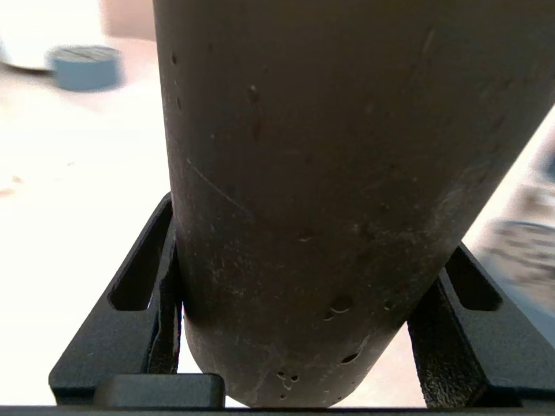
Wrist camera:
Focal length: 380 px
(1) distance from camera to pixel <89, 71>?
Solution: 69.3 centimetres.
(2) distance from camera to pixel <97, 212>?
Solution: 40.8 centimetres.
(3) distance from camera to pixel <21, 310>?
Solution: 29.0 centimetres.
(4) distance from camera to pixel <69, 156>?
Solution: 46.0 centimetres.
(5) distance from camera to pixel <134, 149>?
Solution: 54.0 centimetres.
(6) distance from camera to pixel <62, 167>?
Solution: 44.8 centimetres.
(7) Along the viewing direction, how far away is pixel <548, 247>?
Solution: 35.0 centimetres.
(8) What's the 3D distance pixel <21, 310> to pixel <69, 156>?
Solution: 23.2 centimetres.
